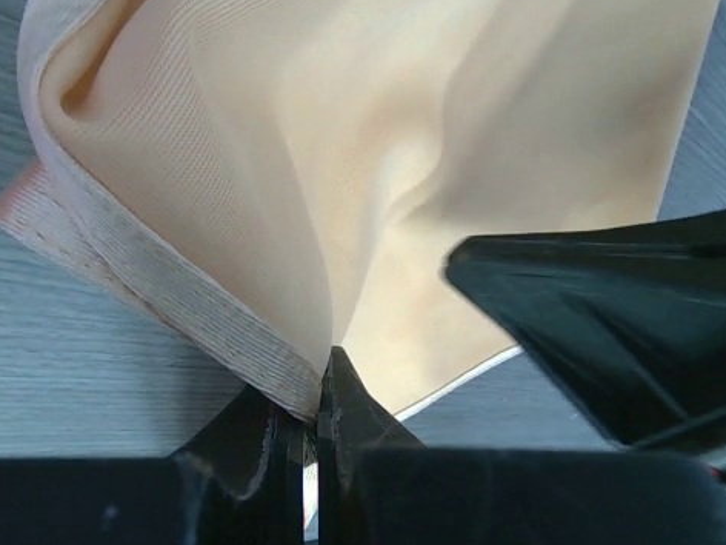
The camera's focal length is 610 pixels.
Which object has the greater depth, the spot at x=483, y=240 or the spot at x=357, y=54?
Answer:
Comparing how far the spot at x=483, y=240 and the spot at x=357, y=54 are from the camera, the farther is the spot at x=483, y=240.
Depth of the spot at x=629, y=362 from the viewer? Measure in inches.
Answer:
From the viewpoint of this photo, the spot at x=629, y=362 is 6.9 inches away.
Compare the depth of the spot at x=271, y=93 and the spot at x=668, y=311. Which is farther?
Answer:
Comparing the spot at x=668, y=311 and the spot at x=271, y=93, the more distant object is the spot at x=668, y=311.
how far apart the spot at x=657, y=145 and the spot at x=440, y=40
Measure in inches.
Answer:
The spot at x=440, y=40 lies at a distance from the spot at x=657, y=145 of about 5.3 inches.
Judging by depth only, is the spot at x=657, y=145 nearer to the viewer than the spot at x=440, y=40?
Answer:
Nope
